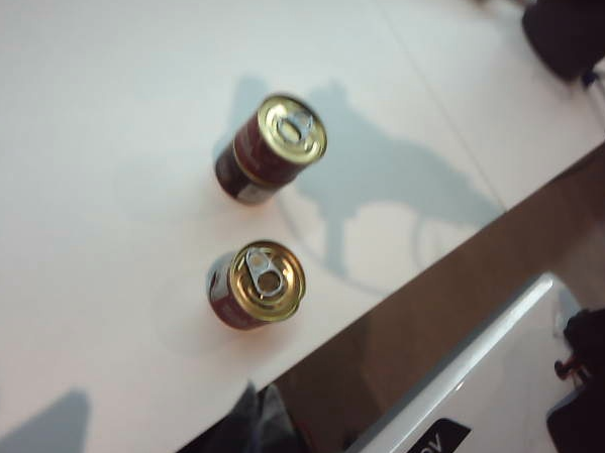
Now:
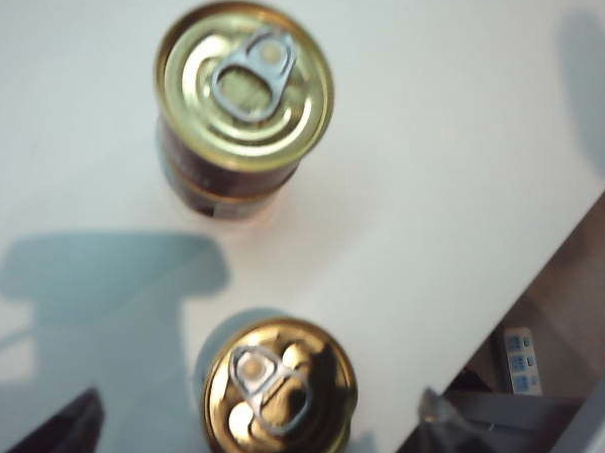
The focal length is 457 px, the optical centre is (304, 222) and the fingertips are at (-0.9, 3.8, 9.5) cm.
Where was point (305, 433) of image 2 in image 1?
[276, 301]
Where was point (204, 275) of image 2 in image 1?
[224, 227]
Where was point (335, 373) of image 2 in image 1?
[295, 281]
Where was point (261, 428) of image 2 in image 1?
[255, 291]
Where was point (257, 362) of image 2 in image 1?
[259, 259]
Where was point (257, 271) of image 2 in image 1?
[251, 234]
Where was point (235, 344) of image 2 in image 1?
[250, 248]
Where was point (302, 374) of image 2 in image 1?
[279, 273]
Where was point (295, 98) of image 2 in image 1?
[309, 140]
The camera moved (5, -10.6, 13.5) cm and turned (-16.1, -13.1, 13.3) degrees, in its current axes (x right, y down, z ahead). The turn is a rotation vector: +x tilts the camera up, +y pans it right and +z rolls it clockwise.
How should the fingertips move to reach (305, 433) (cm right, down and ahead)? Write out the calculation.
Same point in image 1: (276, 301)
Lens distortion: small
Without the rotation = (276, 301) rotated by (16.1, 13.1, -13.3) degrees = (385, 164)
Parallax in y = 164 − 433 = -269 px
Pixels from centre = 164 − 222 = -58 px
Depth = (focal length × move down − pixels from centre × move ahead) ÷ parallax = (457 × (-10.6) − (-58) × 13.5) ÷ (-269) = (-4844.2 − (-783)) ÷ (-269) = -4061.2 ÷ (-269) = 15.1 cm
Right of the camera = (x − centre x) × depth ÷ focal length = (305 − 304) × 15.1 ÷ 457 = 0.0 cm
Down from the camera = (y − centre y) × depth ÷ focal length = (433 − 222) × 15.1 ÷ 457 = 7.0 cm
From the fingertips = (right, down, depth) − fingertips = (0.0, 7.0, 15.1) − (-0.9, 3.8, 9.5) = (0.9, 3.2, 5.6) cm
Between the fingers? no
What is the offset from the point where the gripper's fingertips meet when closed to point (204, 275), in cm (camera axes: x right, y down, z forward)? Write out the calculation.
Same point in image 1: (224, 227)
Lens distortion: small
Without the rotation = (224, 227) rotated by (16.1, 13.1, -13.3) degrees = (316, 104)
Parallax in y = 104 − 275 = -171 px
Pixels from centre = 104 − 222 = -118 px
Depth = (focal length × move down − pixels from centre × move ahead) ÷ parallax = (457 × (-10.6) − (-118) × 13.5) ÷ (-171) = (-4844.2 − (-1593)) ÷ (-171) = -3251.2 ÷ (-171) = 19.0 cm
Right of the camera = (x − centre x) × depth ÷ focal length = (204 − 304) × 19.0 ÷ 457 = -4.2 cm
Down from the camera = (y − centre y) × depth ÷ focal length = (275 − 222) × 19.0 ÷ 457 = 2.2 cm
From the fingertips = (right, down, depth) − fingertips = (-4.2, 2.2, 19.0) − (-0.9, 3.8, 9.5) = (-3.3, -1.6, 9.5) cm
Between the fingers? no
